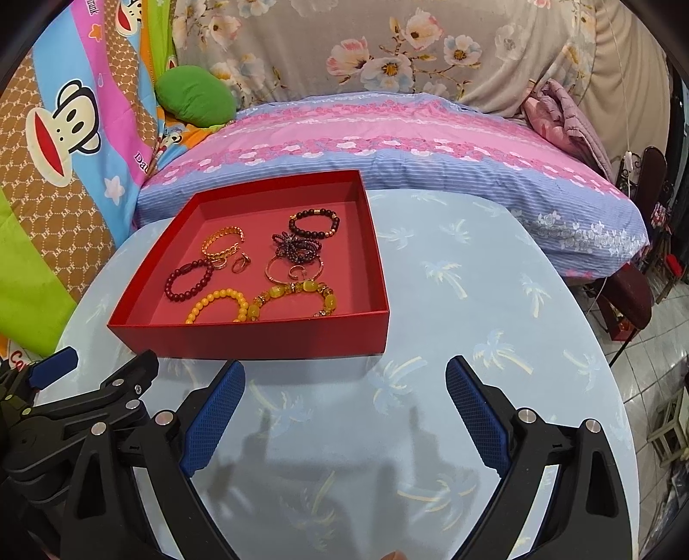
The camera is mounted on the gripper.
farthest of the spot at (x=128, y=228) and the spot at (x=498, y=296) - the spot at (x=128, y=228)
depth at the spot at (x=491, y=192) - 38.6 centimeters
camera distance the spot at (x=354, y=132) minus the spot at (x=316, y=370) - 33.1 centimeters
camera-to-spot at (x=491, y=108) distance - 80.9 centimeters
the spot at (x=137, y=218) z distance from camera - 42.6 centimeters
d(the spot at (x=128, y=228), the spot at (x=354, y=132)) - 52.0 centimeters
